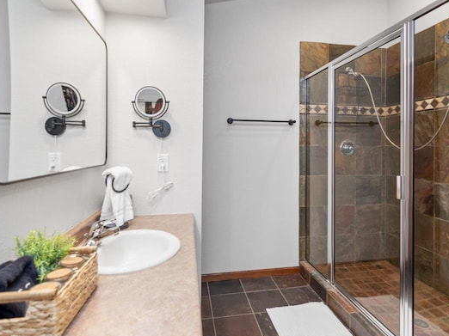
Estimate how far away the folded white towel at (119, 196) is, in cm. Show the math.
Opposite edges: (120, 166), (117, 227)
Physical span ≈ 34.3 cm
Apparent span = √((120 - 117)² + (227 - 166)²) = 61 px
Focal length ≈ 270 px
Distance = focal length × physical span / apparent span = 270 × 34.3 / 61 = 151.8 cm
